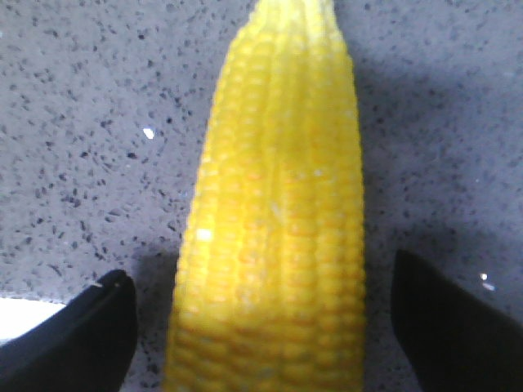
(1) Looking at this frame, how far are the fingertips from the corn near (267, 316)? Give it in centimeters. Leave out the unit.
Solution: 2.7
